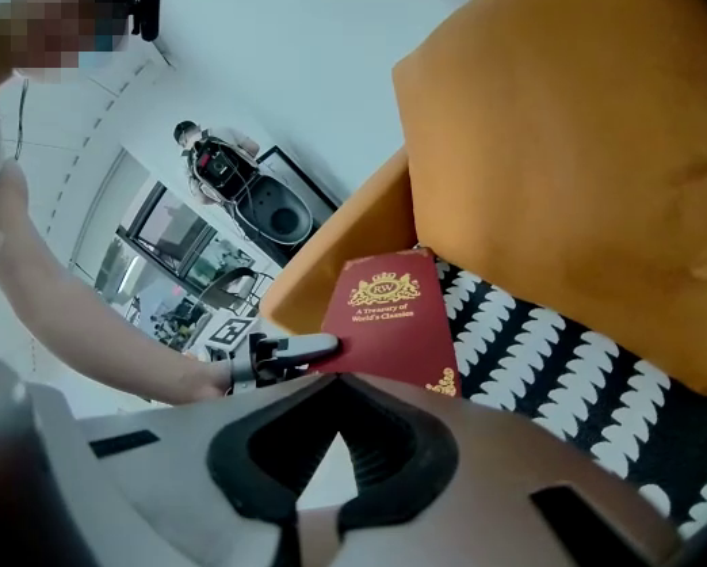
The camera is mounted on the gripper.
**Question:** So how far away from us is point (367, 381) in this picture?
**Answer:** Roughly 4.0 inches from the viewpoint.

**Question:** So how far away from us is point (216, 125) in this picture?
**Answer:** Roughly 44.5 inches from the viewpoint.

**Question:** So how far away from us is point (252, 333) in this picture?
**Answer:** Roughly 10.4 inches from the viewpoint.

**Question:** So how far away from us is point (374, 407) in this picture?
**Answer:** Roughly 3.1 inches from the viewpoint.

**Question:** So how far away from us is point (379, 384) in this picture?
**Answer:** Roughly 3.9 inches from the viewpoint.

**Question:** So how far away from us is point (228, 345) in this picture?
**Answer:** Roughly 9.6 inches from the viewpoint.

